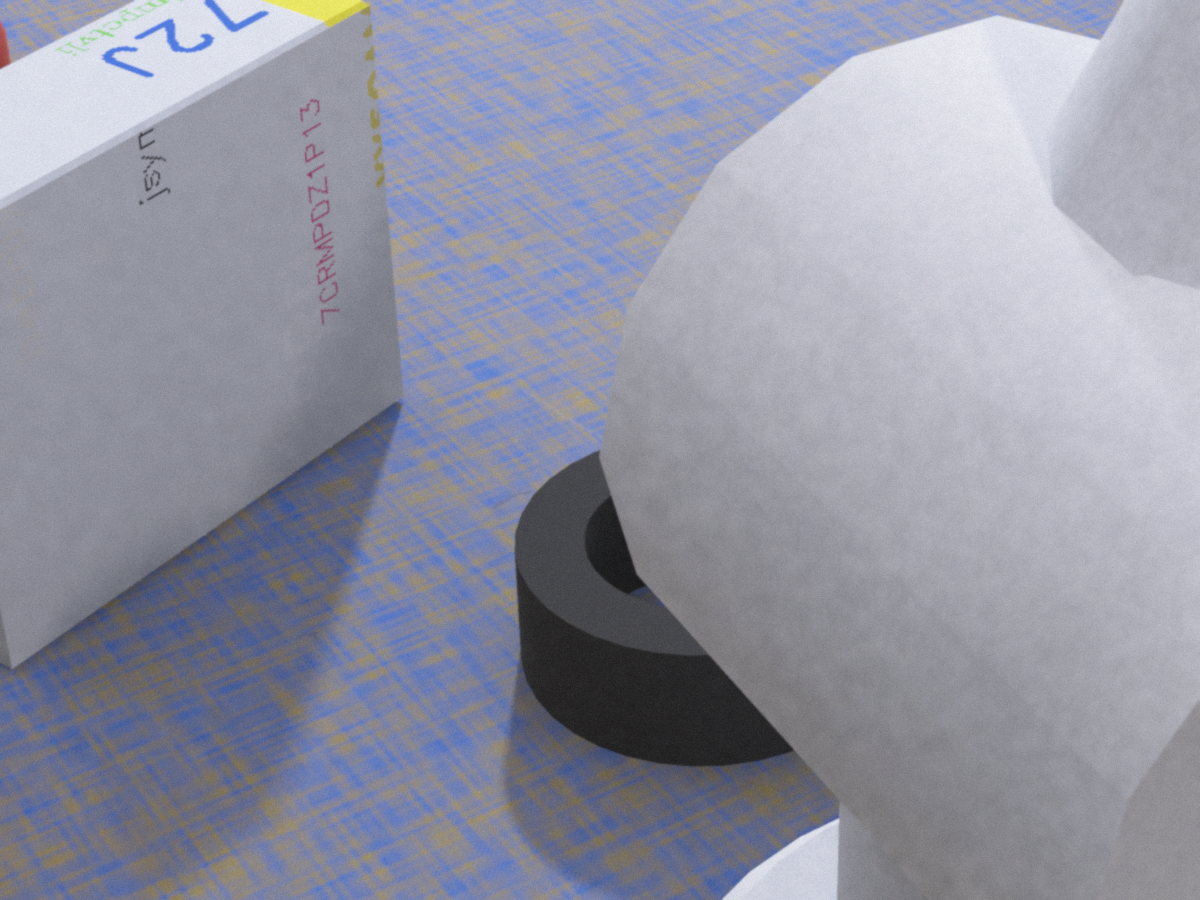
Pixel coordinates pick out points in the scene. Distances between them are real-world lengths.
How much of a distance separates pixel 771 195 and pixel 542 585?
0.137 m

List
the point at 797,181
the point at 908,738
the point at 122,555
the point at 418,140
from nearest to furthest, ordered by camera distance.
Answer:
the point at 908,738 → the point at 797,181 → the point at 122,555 → the point at 418,140

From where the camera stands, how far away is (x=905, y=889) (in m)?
0.246

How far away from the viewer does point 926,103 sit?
240 millimetres

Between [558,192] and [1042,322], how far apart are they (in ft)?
0.929

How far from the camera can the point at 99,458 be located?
1.273 feet

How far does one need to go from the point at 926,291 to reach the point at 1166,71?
26 millimetres

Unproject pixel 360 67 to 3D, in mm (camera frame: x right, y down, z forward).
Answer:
(-35, -56, 405)

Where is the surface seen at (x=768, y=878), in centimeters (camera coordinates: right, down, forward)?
(1.8, 4.7, 30.0)

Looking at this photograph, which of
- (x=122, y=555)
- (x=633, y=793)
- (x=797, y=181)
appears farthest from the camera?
(x=122, y=555)

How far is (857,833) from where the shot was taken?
25.4 cm

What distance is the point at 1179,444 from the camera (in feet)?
0.670

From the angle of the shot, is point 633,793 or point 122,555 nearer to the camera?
point 633,793

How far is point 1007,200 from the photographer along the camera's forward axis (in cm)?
22.8

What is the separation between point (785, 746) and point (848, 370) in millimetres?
149

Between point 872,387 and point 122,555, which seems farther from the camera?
point 122,555

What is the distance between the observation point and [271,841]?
35.9cm

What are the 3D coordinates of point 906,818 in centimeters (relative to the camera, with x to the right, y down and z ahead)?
(2.5, 3.0, 22.4)

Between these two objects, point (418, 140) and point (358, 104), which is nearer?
point (358, 104)

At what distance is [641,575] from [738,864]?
0.096 metres

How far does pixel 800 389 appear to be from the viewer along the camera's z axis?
0.231m

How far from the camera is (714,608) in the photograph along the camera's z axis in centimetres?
24.7

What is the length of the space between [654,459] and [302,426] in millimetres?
181
